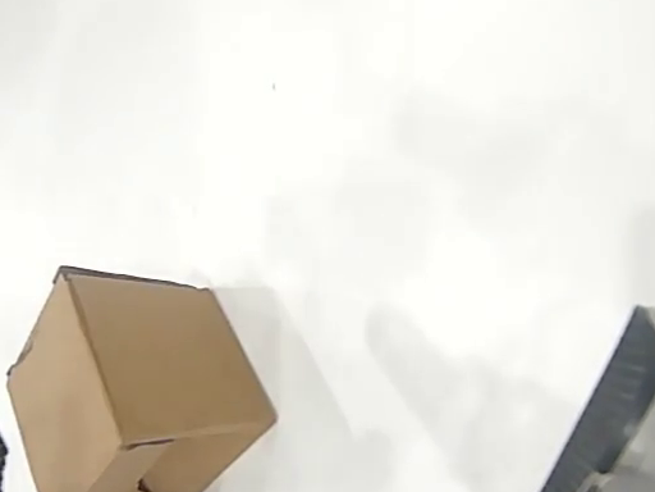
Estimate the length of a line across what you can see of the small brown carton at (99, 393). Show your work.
Real span: about 11.2 cm
Endpoints: (15, 419), (244, 351)
Span in pixels = sqrt((244 - 15)^2 + (419 - 351)^2) = 239 px
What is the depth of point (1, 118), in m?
0.510
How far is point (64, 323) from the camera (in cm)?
25.2
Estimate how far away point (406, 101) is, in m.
0.241
